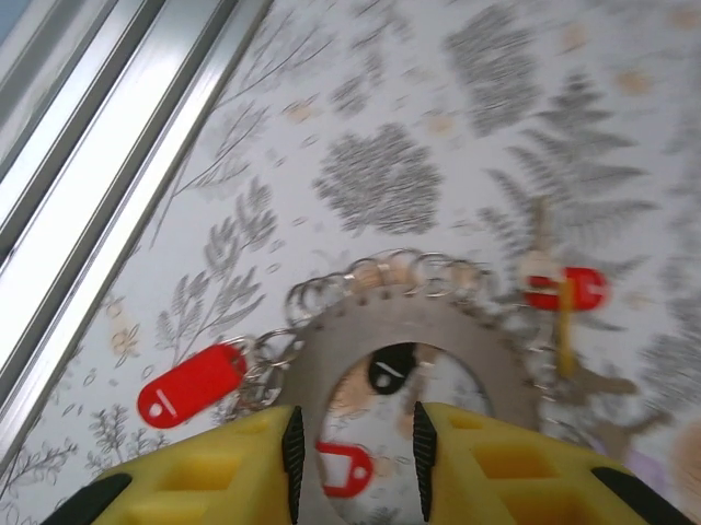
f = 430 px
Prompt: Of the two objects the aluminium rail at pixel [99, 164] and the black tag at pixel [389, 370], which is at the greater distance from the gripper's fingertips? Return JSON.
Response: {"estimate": "aluminium rail"}

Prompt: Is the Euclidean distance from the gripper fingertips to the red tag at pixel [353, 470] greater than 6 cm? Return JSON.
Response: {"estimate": true}

